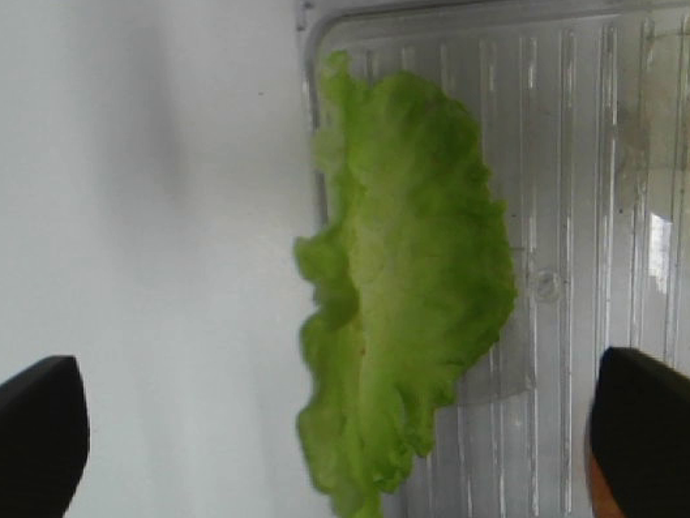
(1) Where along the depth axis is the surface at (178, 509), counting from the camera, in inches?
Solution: Looks like 8.7in.
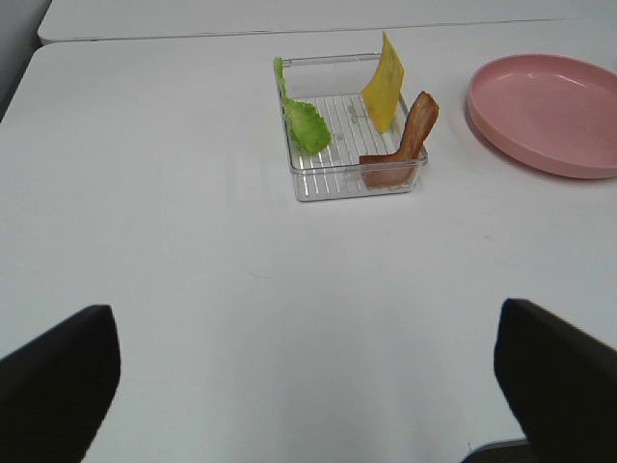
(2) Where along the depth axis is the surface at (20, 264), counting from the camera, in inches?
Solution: Looks like 16.7in.
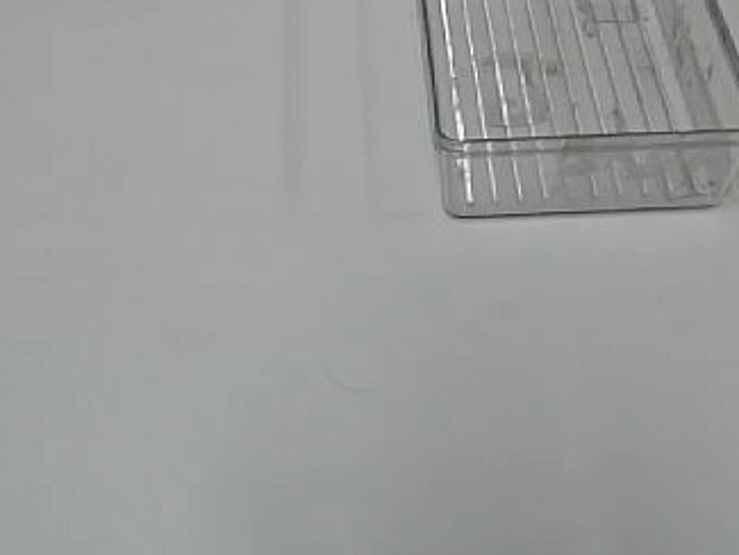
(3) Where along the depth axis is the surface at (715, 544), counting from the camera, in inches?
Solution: Looks like 15.0in.
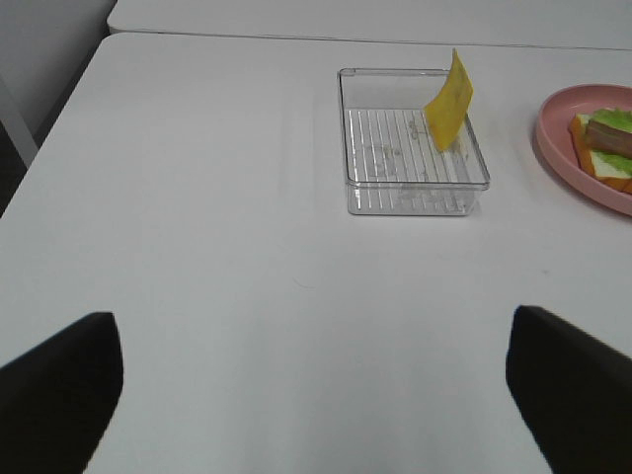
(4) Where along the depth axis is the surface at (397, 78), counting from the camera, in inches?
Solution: Looks like 22.4in.
